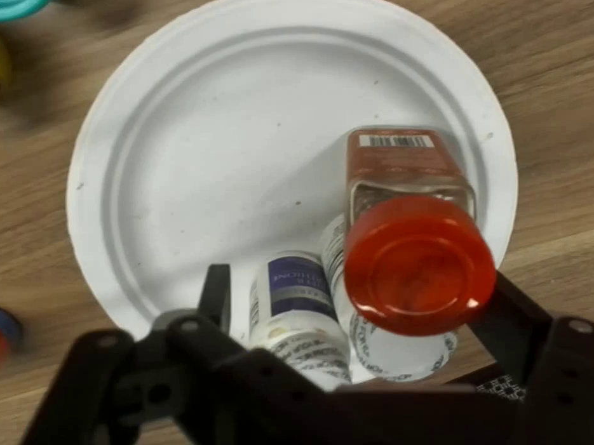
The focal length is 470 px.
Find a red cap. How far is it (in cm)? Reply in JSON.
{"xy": [420, 268], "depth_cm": 13.6}
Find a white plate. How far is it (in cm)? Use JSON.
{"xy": [208, 167], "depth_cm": 23.5}
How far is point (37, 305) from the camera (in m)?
0.270
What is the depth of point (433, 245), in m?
0.133
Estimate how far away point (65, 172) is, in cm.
23.7
